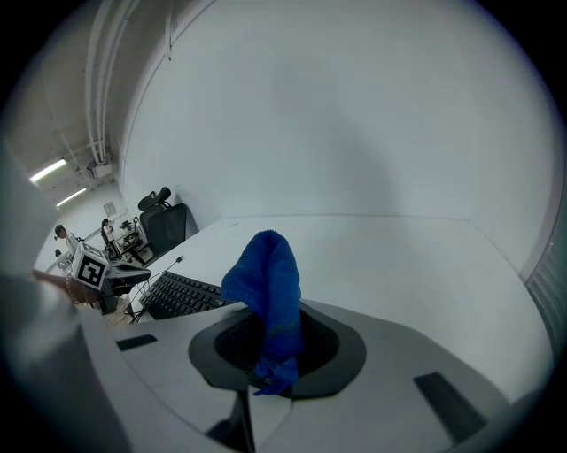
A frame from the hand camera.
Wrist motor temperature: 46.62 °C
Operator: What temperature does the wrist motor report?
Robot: 46.62 °C
Operator: If I'm looking through this camera, how far away is the spot at <324, 322> in centimeters?
Robot: approx. 6.5 cm
Operator: Distance of the blue cloth at <268, 291> from the lens in centimeters?
Robot: approx. 9.3 cm
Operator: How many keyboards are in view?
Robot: One keyboard
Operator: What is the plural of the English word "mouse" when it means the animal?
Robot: The plural of "mouse" is "mice".
Operator: How far are the blue cloth at <268, 291> and the spot at <192, 311> from each other in centimeters?
Robot: approx. 21.6 cm
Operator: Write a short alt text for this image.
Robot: Gripper with blue cloth over white table
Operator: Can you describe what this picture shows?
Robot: A wide-angle wrist camera view shows a blue cloth in front of a gripper above a white table, with a black keyboard to the left and a room with chairs and people in the background.
